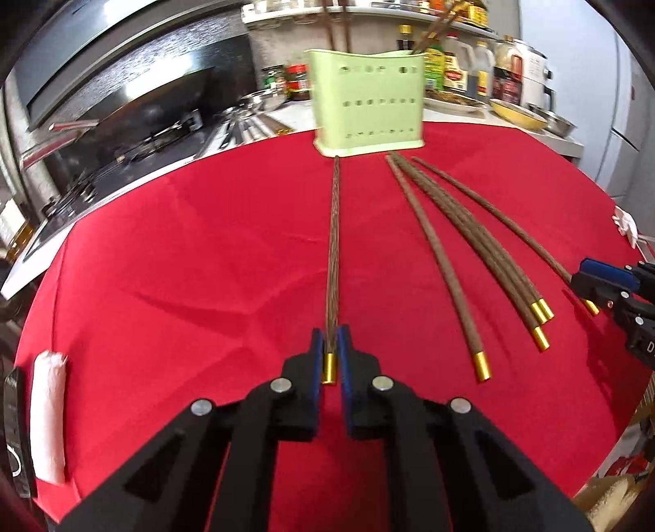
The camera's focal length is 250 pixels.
estimated depth of point (360, 370) - 8.6 centimetres
point (481, 404) observed depth - 9.9 centimetres
point (238, 196) distance to camera - 24.3 centimetres
farther from camera (point (422, 100) vs point (166, 284)) - Point (422, 100)
point (224, 149) distance to camera - 36.7 centimetres
point (215, 142) z-depth - 41.2 centimetres
